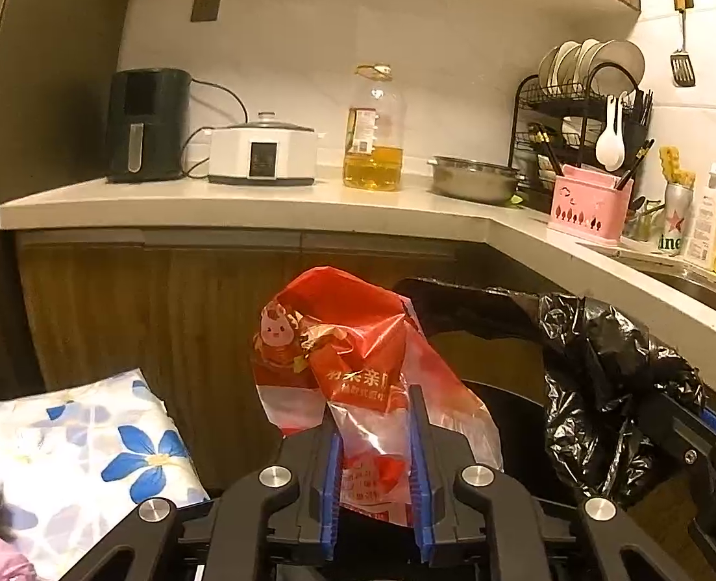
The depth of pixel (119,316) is 67.7 centimetres.
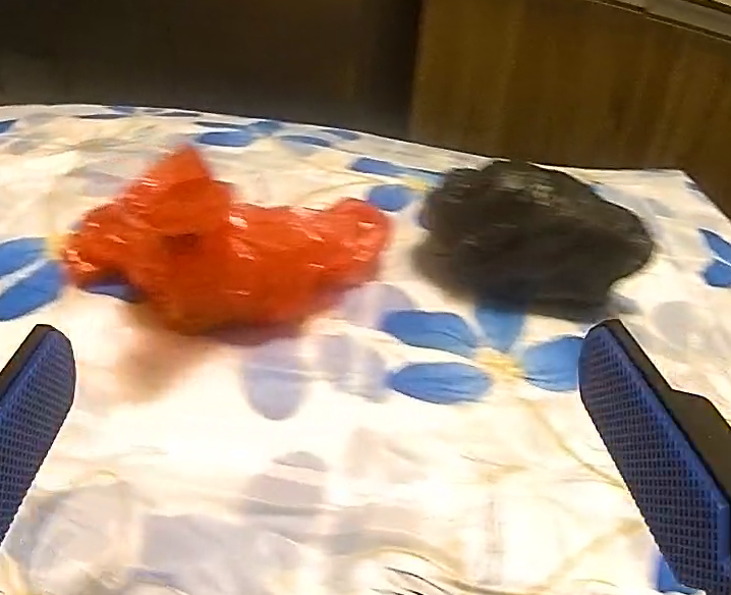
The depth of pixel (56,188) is 33.2 centimetres.
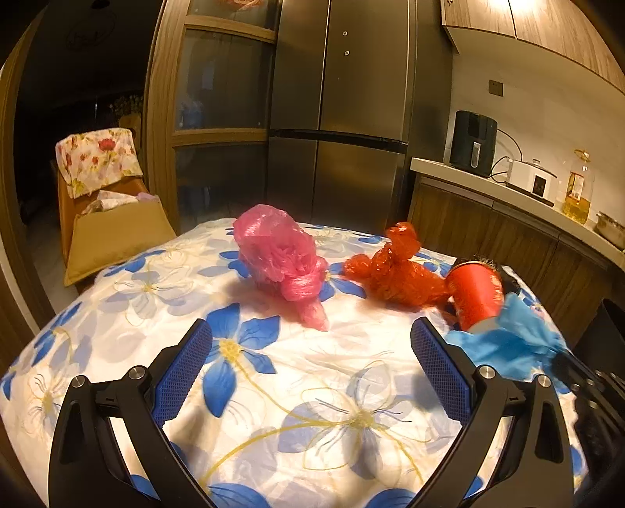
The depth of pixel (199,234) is 41.1 centimetres.
